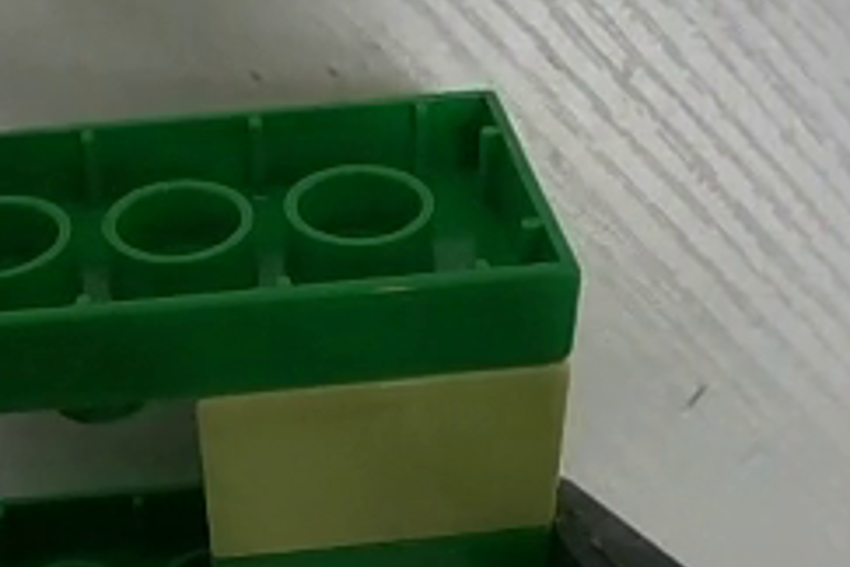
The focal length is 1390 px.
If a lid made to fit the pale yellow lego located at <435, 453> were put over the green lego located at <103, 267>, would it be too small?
yes

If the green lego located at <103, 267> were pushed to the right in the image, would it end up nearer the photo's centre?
yes

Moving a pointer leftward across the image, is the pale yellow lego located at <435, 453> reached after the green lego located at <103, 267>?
no

